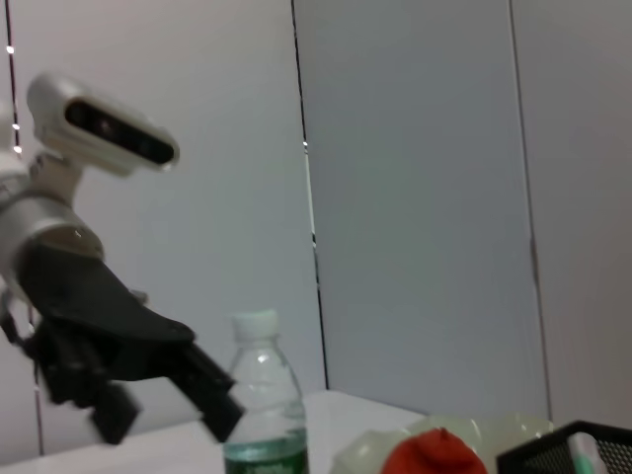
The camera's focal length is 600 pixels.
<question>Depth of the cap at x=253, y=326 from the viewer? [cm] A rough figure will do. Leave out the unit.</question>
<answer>41</answer>
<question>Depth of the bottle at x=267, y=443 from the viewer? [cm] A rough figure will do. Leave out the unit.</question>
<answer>40</answer>
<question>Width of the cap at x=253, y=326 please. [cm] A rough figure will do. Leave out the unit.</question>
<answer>2</answer>
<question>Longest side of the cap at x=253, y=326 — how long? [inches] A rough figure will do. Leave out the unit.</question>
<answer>1</answer>
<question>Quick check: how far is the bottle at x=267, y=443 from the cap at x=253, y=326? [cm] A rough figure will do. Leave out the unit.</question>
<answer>8</answer>
